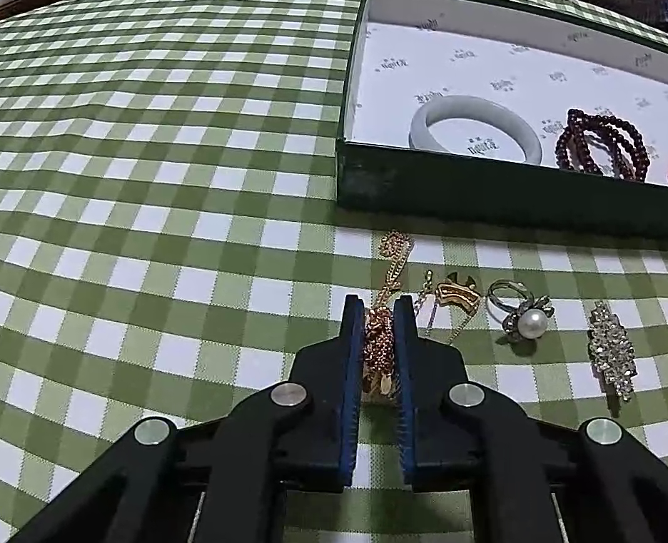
Less than 37 centimetres from the camera: is that where the spot at pixel (x=154, y=307) is? (yes/no)
=> Yes
Less than 27 centimetres from the camera: is that where the spot at pixel (x=548, y=352) is? (yes/no)
=> Yes
Less than 50 centimetres from the camera: is that where the spot at pixel (x=604, y=154) is? (yes/no)
=> Yes
Less than 8 centimetres from the camera: is that where the spot at pixel (x=549, y=180) is? (yes/no)
=> No
